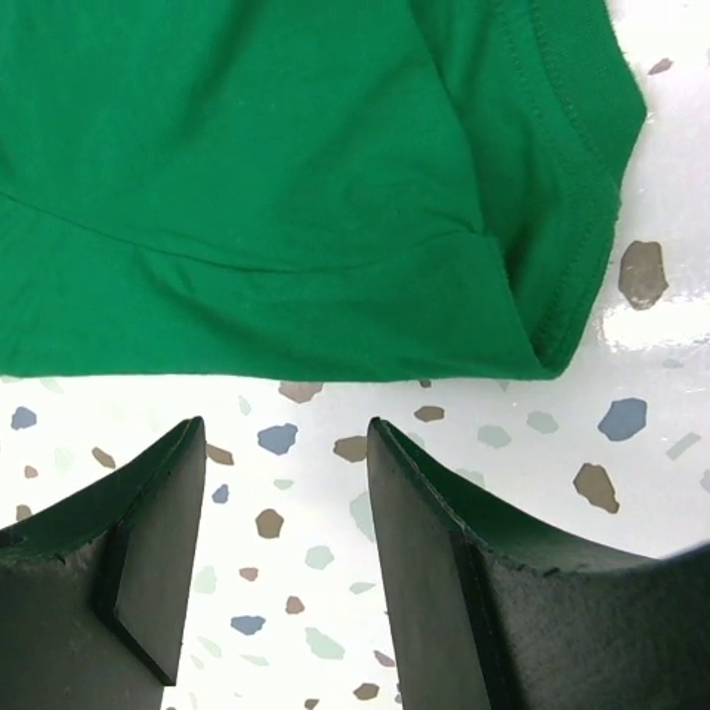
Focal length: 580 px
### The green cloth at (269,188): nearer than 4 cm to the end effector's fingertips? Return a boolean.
False

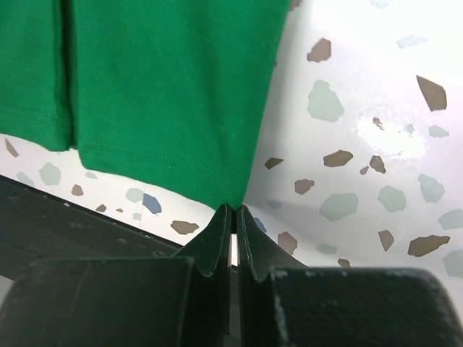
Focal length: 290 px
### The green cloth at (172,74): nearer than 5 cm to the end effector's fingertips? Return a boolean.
False

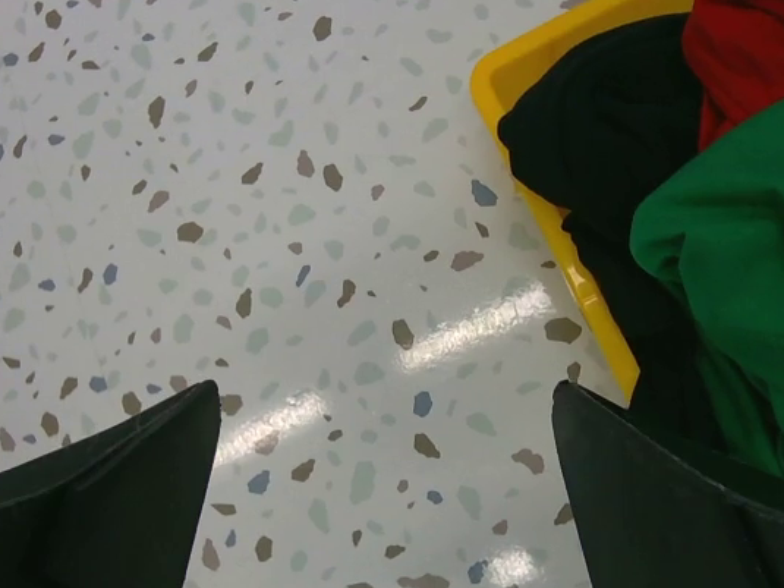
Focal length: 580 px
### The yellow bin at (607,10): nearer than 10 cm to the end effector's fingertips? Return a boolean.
False

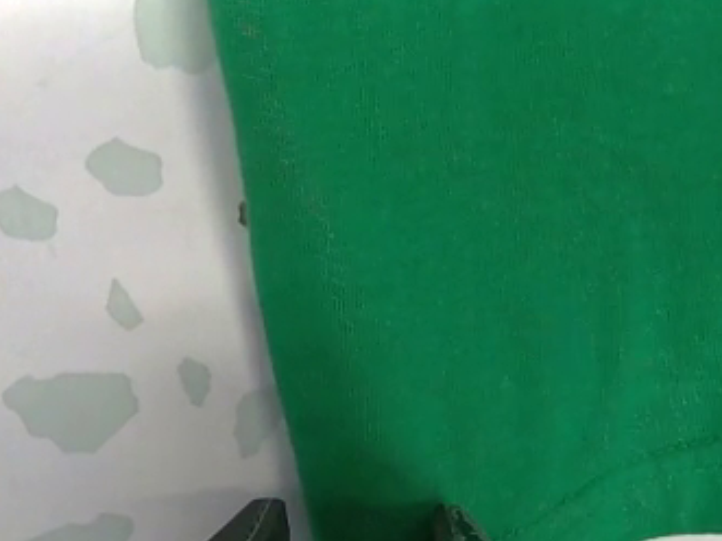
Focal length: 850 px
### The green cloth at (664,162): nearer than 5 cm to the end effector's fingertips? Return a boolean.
False

